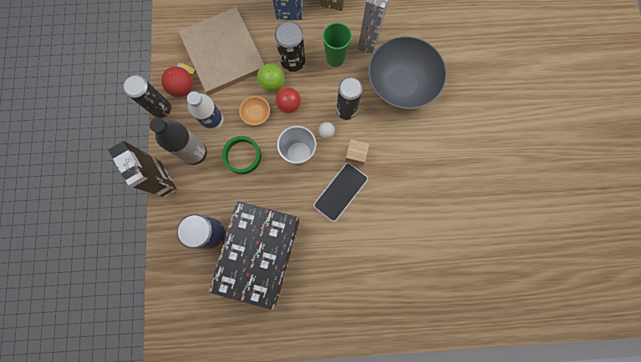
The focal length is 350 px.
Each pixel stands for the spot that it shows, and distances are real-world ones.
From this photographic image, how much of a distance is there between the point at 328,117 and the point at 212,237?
411 mm

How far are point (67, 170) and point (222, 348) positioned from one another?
1353 millimetres

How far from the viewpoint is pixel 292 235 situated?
775mm

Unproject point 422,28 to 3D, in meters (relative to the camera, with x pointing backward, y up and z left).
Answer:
(-0.952, 0.413, -0.276)

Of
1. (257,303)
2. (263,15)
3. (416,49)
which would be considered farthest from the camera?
(263,15)

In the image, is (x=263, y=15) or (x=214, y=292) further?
(x=263, y=15)

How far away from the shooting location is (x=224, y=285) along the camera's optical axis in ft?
2.458

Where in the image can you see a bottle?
(178,141)

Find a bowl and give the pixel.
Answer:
(254, 110)

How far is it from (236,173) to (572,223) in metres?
0.840

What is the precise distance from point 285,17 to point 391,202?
1.869ft

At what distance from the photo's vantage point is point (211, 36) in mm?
924

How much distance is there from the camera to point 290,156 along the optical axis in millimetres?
881

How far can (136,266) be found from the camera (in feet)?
5.119

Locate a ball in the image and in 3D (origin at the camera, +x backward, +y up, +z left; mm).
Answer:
(326, 130), at (-857, 123, -14)

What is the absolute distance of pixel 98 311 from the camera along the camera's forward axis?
5.001 feet

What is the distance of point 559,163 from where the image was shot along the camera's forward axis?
2.882 feet

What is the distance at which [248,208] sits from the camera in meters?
0.781

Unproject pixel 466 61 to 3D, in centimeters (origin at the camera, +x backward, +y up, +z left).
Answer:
(-93.3, 31.9, -39.0)

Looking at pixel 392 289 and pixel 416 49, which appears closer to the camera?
pixel 392 289

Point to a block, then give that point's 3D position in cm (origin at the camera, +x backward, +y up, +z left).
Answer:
(357, 153), at (-83.8, 6.7, -8.8)
